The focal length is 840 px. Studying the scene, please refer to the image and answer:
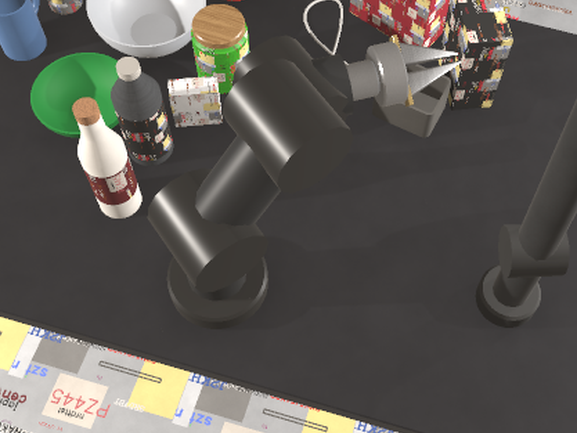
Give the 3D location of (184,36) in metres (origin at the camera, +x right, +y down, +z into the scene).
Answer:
(-0.157, -0.274, 1.289)

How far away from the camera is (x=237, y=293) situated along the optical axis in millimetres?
1127

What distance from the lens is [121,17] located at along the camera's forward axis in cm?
138.1

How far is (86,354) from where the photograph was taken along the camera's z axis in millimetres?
1867

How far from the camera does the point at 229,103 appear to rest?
0.932m

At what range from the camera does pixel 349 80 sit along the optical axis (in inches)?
40.06

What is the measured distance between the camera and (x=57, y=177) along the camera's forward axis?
1.255 metres

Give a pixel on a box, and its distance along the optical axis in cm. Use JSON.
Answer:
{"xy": [475, 46], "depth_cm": 116.6}

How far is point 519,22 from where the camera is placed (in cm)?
138.6

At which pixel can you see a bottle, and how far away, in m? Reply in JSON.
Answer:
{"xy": [105, 162], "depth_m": 1.096}

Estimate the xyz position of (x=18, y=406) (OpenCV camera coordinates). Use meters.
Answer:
(-0.563, 0.396, 1.818)

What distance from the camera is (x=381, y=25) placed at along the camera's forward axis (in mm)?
1366
